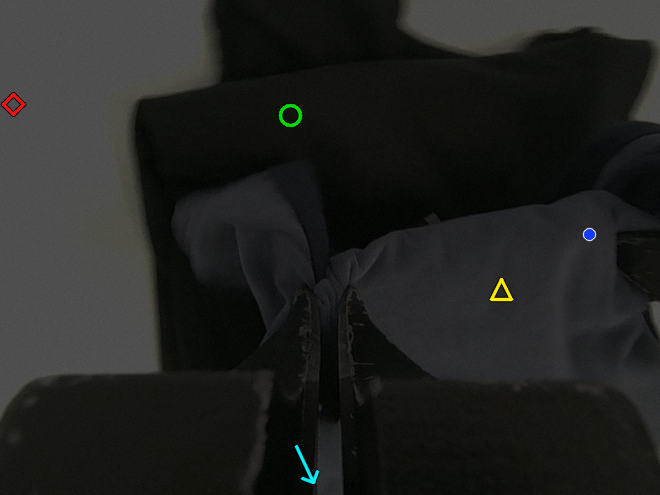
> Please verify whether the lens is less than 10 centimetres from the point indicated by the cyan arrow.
Yes.
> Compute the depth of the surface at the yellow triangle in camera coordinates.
Around 15.7 centimetres.
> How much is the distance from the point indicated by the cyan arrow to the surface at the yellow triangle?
roughly 11.2 centimetres
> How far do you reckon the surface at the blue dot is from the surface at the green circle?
Roughly 12.4 centimetres.
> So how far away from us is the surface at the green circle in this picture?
It's roughly 17.0 centimetres from the lens.
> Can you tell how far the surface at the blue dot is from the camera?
I'd estimate 16.4 centimetres.
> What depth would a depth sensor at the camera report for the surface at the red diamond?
I'd say 16.0 centimetres.
